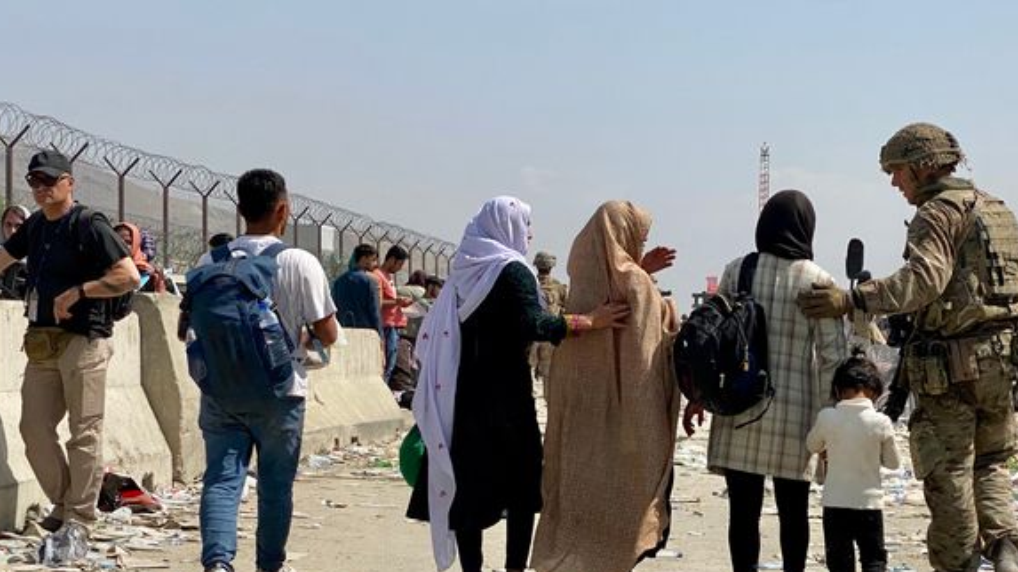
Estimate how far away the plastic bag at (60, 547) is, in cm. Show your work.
Endpoints: (39, 545), (89, 545)
True size: about 23.5 cm
Size in pixels = 89 - 39 = 50 px
Focal length: about 1730 px
Distance = focal length * true size / size in pixels = 1730 * 23.5 / 50 = 813.1 cm
